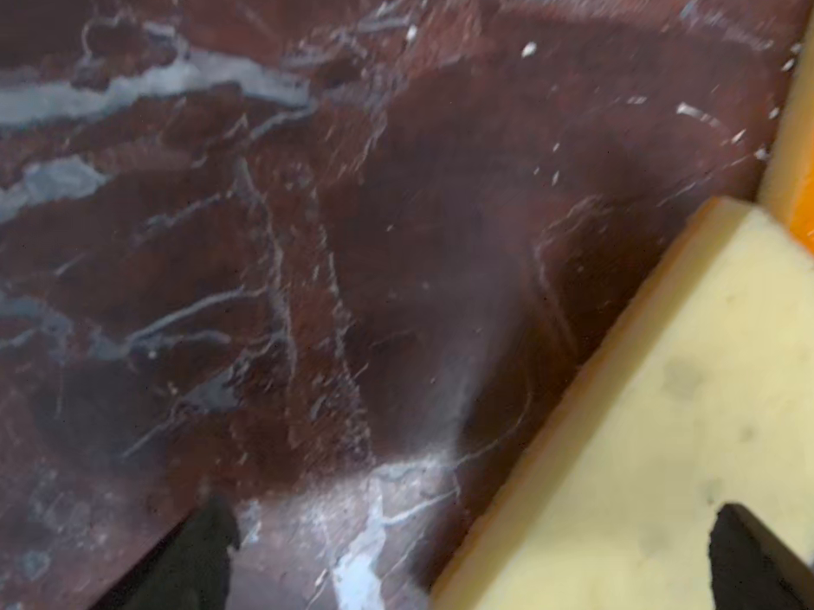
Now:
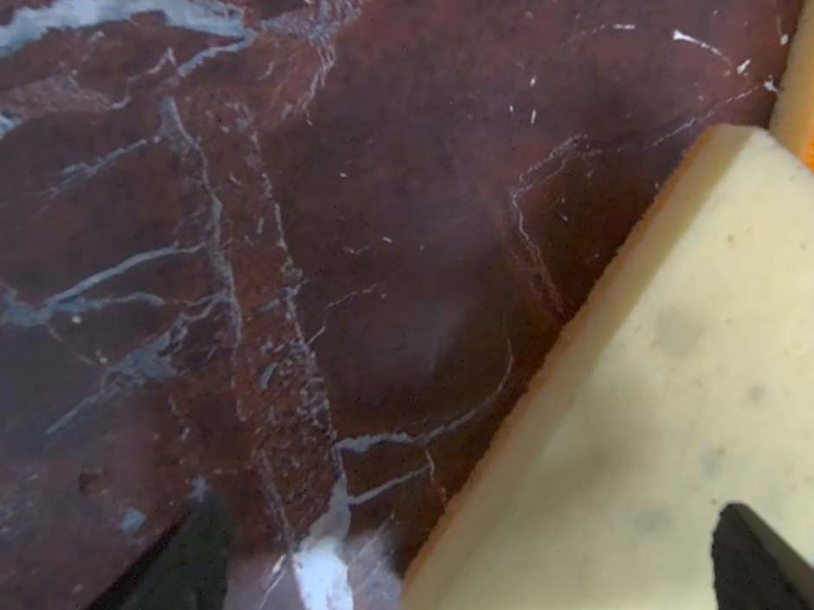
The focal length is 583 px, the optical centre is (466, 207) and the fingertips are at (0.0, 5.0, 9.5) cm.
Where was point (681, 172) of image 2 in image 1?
[686, 237]
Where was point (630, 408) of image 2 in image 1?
[640, 444]
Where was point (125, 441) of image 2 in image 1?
[190, 465]
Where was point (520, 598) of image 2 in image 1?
[537, 609]
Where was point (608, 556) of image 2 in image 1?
[616, 574]
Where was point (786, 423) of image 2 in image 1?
[774, 459]
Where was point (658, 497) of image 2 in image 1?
[662, 523]
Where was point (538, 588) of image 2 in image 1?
[554, 601]
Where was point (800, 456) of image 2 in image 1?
[784, 488]
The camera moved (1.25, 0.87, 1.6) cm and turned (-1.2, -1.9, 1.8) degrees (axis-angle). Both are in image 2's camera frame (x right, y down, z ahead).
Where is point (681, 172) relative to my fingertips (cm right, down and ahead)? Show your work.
Match in image 1: (686, 237)
Lens distortion: small, but non-square pixels can throw off triangulation
Depth by eye ~ 11.6 cm
Right of the camera = (x - centre x) * depth / focal length = (681 - 466) * 11.6 / 583 = 4.3 cm
Down from the camera = (y - centre y) * depth / focal length = (172 - 207) * 11.6 / 583 = -0.7 cm
Offset = (right, down, depth) - fingertips = (4.3, -0.7, 11.6) - (0.0, 5.0, 9.5) = (4.3, -5.7, 2.1) cm
Would the fingertips close on that exact spot? no
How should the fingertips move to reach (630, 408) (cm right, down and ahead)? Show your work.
Match in image 1: (640, 444)
Lens distortion: small
Without the rotation = (640, 444) rotated by (1.2, 1.9, -1.8) degrees = (667, 426)
Disparity in x = 667 - 630 = 37 px
Pixels from centre = 667 - 466 = 201 px
Depth = (focal length * move right - pixels from centre * move ahead) / disparity = (583 * 1.25 - 201 * 1.6) / 37 = (728.75 - 321.6) / 37 = 407.15 / 37 = 11.0 cm
Right of the camera ~ 3.1 cm
Down from the camera ~ 3.5 cm
Offset = (right, down, depth) - fingertips = (3.1, 3.5, 11.0) - (0.0, 5.0, 9.5) = (3.1, -1.5, 1.5) cm
Would the fingertips close on that exact spot? no
